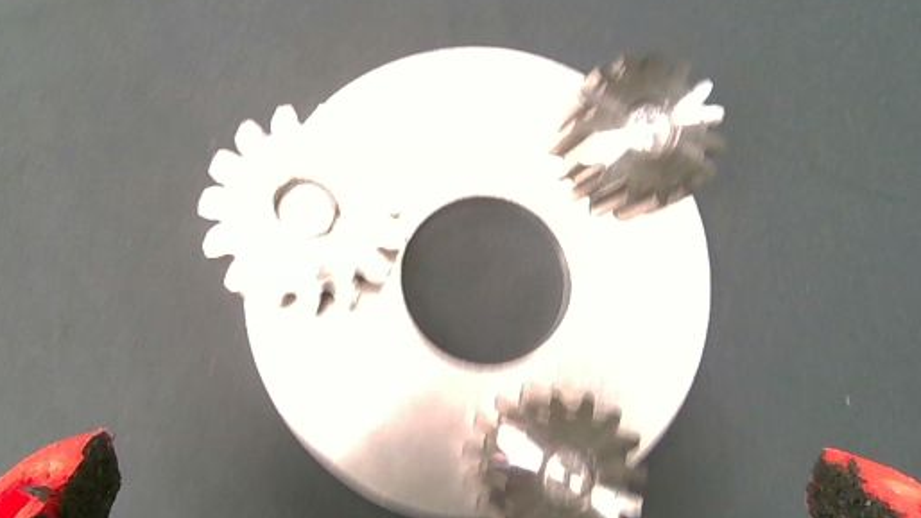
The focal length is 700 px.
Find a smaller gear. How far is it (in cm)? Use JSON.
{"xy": [559, 477], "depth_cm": 18.4}
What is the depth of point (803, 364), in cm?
22.5
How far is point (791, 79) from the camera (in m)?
0.231
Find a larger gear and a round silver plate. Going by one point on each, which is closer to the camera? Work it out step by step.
Larger gear: pixel (309, 244), depth ≈ 17.0 cm
Round silver plate: pixel (445, 128), depth ≈ 20.9 cm
Comparison: 17.0 < 20.9
Closer: larger gear
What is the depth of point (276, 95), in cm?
20.8
